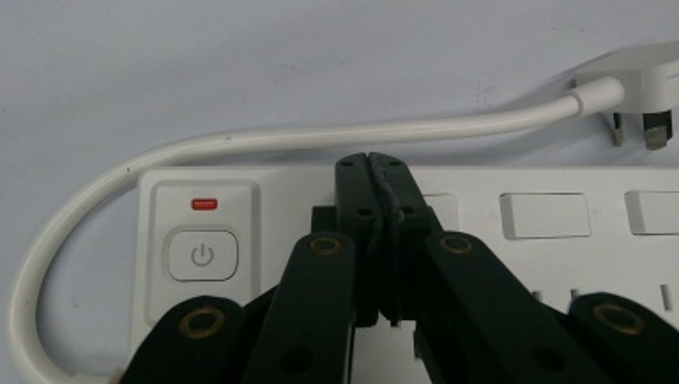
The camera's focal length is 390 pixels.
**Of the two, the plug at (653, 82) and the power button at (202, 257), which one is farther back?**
The plug.

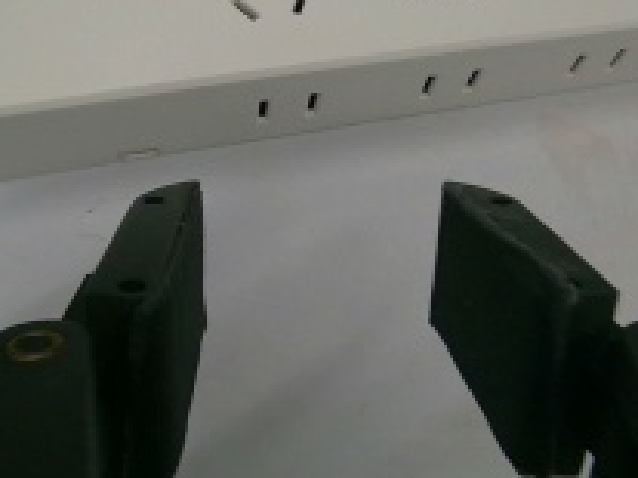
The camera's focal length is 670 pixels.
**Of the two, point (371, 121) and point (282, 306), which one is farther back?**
Point (371, 121).

